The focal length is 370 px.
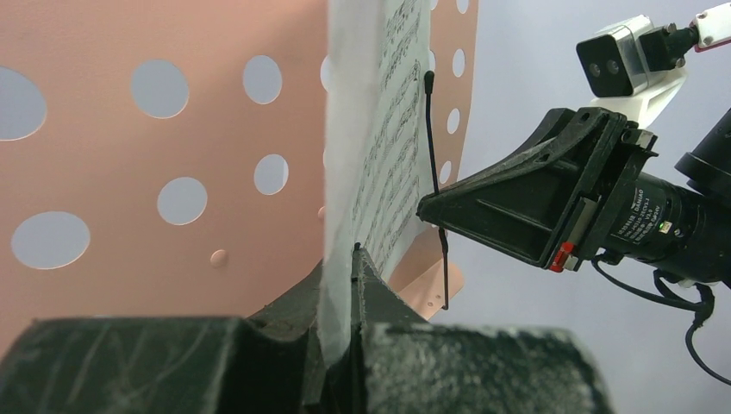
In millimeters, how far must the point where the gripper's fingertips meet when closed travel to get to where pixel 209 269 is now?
72

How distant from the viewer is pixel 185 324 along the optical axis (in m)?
0.033

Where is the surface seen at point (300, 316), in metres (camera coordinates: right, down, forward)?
(-0.013, 0.022, 0.079)

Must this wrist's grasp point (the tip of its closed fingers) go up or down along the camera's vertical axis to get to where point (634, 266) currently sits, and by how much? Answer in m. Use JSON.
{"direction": "down", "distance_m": 0.075}

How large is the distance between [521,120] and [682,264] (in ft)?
0.891

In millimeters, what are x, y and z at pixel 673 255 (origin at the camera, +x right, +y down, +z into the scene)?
(195, 28, 232)

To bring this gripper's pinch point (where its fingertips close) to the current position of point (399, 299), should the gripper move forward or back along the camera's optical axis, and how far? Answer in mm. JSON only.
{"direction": "back", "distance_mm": 60}

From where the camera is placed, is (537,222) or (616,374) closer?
(537,222)

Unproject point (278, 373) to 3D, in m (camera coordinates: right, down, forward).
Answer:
(-0.010, 0.019, 0.045)

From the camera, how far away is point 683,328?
637 mm

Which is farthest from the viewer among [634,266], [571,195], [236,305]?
[634,266]

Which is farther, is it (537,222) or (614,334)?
(614,334)

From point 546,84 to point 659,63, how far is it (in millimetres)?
273

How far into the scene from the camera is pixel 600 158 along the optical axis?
0.210 metres

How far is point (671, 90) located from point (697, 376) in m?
0.710

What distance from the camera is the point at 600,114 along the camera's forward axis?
0.204m

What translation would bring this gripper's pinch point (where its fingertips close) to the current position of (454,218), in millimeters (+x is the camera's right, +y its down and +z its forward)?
(63, -12, 87)

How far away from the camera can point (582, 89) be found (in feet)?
1.600

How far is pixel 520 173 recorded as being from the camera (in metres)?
0.222

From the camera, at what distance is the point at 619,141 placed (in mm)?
209

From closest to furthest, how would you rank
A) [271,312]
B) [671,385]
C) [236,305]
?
[271,312], [236,305], [671,385]

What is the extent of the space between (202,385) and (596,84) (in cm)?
29.2

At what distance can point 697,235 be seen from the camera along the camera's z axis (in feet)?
0.742

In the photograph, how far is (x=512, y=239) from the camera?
23.5cm

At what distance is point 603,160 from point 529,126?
0.280m

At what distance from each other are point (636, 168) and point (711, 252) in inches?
3.30

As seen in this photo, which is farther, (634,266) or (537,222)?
(634,266)
